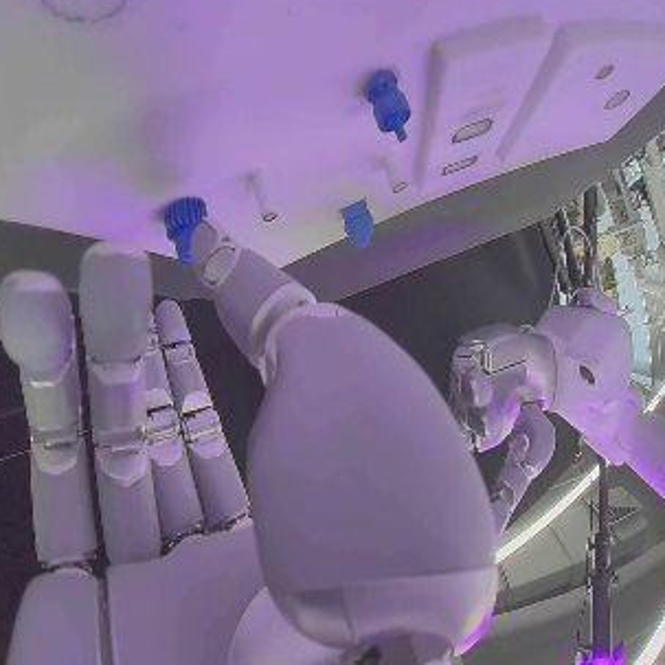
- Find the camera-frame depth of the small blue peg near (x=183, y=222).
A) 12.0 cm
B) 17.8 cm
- A)
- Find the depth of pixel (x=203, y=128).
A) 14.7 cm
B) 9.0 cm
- B)
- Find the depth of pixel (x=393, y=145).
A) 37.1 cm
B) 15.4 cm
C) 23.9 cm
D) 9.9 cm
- B)
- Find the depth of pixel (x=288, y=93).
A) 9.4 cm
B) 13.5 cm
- A)
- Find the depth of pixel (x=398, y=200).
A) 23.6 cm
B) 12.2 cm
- A)
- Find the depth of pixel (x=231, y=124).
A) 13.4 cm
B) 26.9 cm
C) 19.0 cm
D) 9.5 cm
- D)
